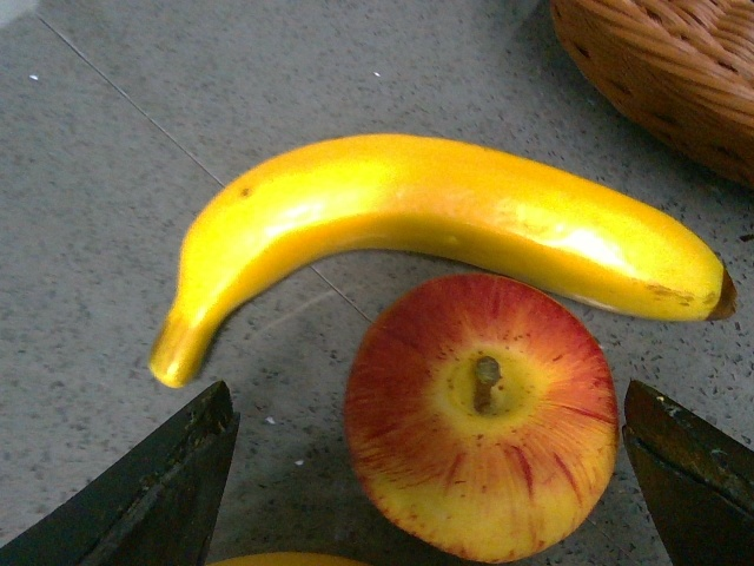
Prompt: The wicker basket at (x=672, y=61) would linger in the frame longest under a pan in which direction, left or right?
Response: right

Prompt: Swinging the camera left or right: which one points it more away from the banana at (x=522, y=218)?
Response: left

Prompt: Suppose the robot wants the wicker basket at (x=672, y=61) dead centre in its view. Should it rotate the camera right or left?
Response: right

